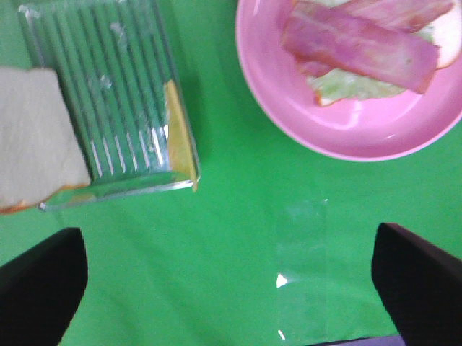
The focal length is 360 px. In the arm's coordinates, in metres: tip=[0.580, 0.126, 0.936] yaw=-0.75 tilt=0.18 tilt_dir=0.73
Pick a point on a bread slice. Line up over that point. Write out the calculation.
Bread slice: pixel (42, 162)
Going straight down, the gripper lands at: (221, 149)
Error right in the picture ≈ -0.137 m
Error up in the picture ≈ -0.004 m
Picture right, in the arm's axes = (cos(yaw), sin(yaw)) = (cos(-0.75), sin(-0.75)) = (0.732, -0.682)
Picture up, in the arm's axes = (-sin(yaw), cos(yaw)) = (0.682, 0.732)
Move = error right × picture right + error up × picture up = -0.137 × (0.732, -0.682) + (-0.004) × (0.682, 0.732) = (-0.103, 0.091) m
Target = tip + move = (0.580, 0.126) + (-0.103, 0.091) = (0.477, 0.217) m
Distance to move = √((-0.103)² + 0.091²) = 0.137 m
Lined up before the move (within 0.02 m)? 0.137 ≥ 0.02, so no
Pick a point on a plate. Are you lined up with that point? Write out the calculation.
Plate: pixel (380, 129)
Going straight down, the gripper lands at: (221, 149)
Error right in the picture ≈ 0.141 m
Error up in the picture ≈ 0.022 m
Picture right, in the arm's axes = (cos(yaw), sin(yaw)) = (cos(-0.75), sin(-0.75)) = (0.732, -0.682)
Picture up, in the arm's axes = (-sin(yaw), cos(yaw)) = (0.682, 0.732)
Move = error right × picture right + error up × picture up = 0.141 × (0.732, -0.682) + 0.022 × (0.682, 0.732) = (0.118, -0.080) m
Target = tip + move = (0.580, 0.126) + (0.118, -0.080) = (0.698, 0.046) m
Distance to move = √(0.118² + (-0.080)²) = 0.143 m
Lined up (within 0.02 m)? 0.143 ≥ 0.02, so no
